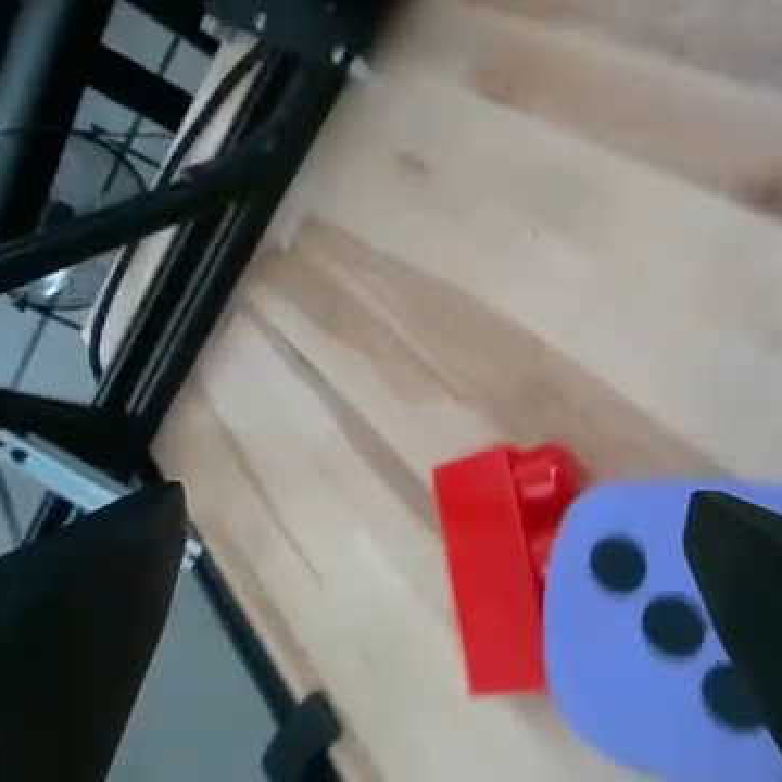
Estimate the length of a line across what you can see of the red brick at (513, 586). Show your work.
Physical span ≈ 9.5 cm
Edge pixels: (506, 445), (519, 693)
Span in the image = √((519 − 506)² + (693 − 445)²) = 248 px
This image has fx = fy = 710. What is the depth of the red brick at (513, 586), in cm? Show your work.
Depth = focal length × physical span / span in the image = 710 × 9.5 / 248 = 27.2 cm
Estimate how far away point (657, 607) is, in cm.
19.2
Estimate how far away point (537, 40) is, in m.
0.359
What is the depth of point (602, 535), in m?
0.207
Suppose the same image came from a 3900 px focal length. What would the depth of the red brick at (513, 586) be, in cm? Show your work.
Depth = focal length × physical span / span in the image = 3900 × 9.5 / 248 = 149.4 cm
